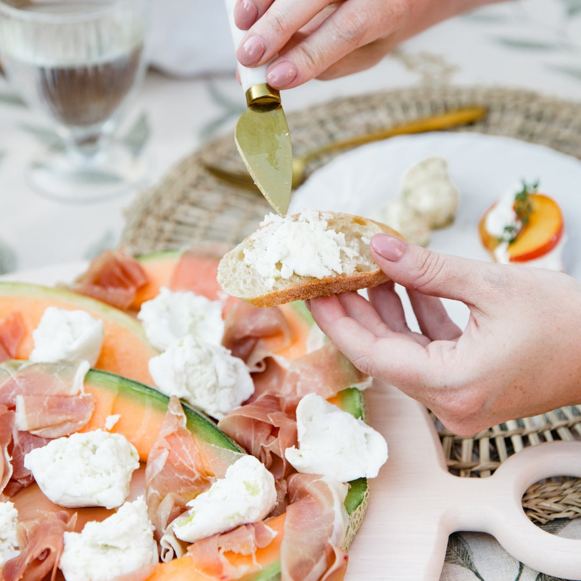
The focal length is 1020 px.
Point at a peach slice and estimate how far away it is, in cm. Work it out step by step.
Pixel: (532, 232)
Edge pixels: (488, 251), (562, 215)
Size in the image = sqrt((562 - 488)^2 + (251 - 215)^2) = 82 px
True size: about 5.3 cm
Depth = focal length * true size / size in the image = 1020 * 5.3 / 82 = 65.9 cm
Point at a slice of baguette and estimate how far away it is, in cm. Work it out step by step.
Pixel: (297, 283)
Edge pixels: (219, 282), (400, 236)
Size in the image = sqrt((400 - 219)^2 + (282 - 236)^2) = 187 px
True size: about 8.8 cm
Depth = focal length * true size / size in the image = 1020 * 8.8 / 187 = 48.0 cm
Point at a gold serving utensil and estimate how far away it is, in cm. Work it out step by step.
Pixel: (360, 139)
Edge pixels: (220, 179), (485, 109)
Size in the image = sqrt((485 - 220)^2 + (179 - 109)^2) = 274 px
True size: about 19.9 cm
Depth = focal length * true size / size in the image = 1020 * 19.9 / 274 = 74.1 cm
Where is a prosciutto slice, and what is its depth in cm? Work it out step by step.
Pixel: (179, 468)
Edge pixels: (158, 539), (179, 399)
Size in the image = sqrt((179 - 158)^2 + (539 - 399)^2) = 142 px
True size: about 6.3 cm
Depth = focal length * true size / size in the image = 1020 * 6.3 / 142 = 45.3 cm
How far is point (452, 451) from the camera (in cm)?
51.8
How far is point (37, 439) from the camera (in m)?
0.471
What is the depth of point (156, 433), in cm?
47.6
